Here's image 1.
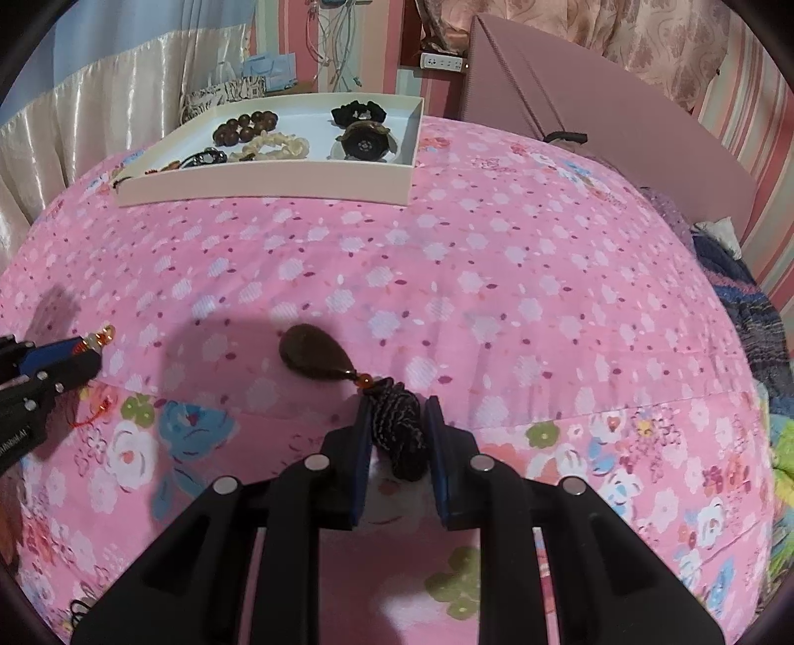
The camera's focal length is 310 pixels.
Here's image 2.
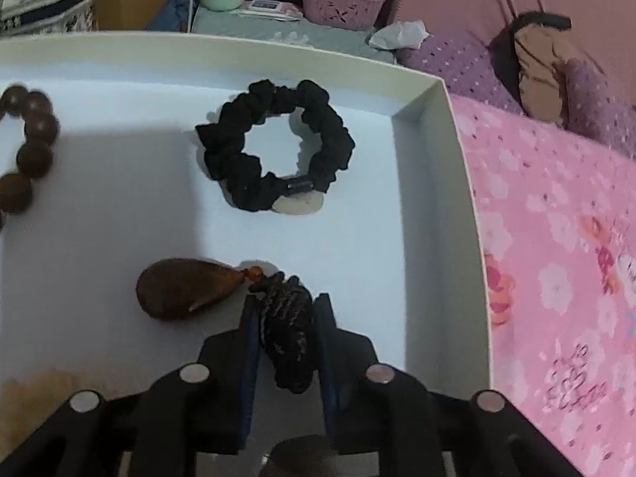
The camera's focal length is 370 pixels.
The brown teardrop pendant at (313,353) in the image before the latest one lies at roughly 13.6 cm from the camera.
